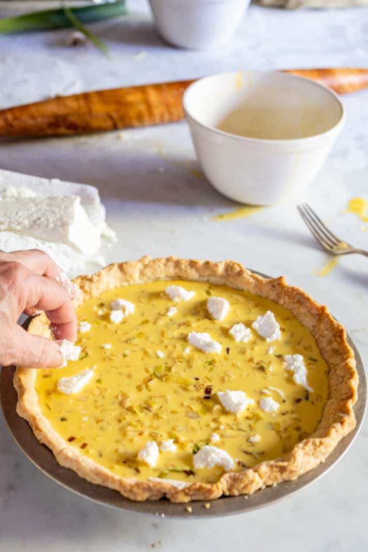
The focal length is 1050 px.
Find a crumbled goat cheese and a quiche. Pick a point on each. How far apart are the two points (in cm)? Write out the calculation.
Crumbled goat cheese: at (212, 458), depth: about 67.2 cm
Quiche: at (194, 381), depth: about 73.6 cm
Offset across the image: about 4.4 cm
Depth offset = 73.6 - 67.2 = 6.4 cm
Straight-line distance = sqrt(offset across the image^2 + depth offset^2) = sqrt(4.4^2 + 6.4^2) = 7.8 cm
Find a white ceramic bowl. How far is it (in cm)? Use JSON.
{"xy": [267, 131], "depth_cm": 109.6}
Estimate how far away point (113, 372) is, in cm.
74.1
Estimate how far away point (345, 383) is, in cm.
72.1
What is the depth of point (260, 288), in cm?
81.8
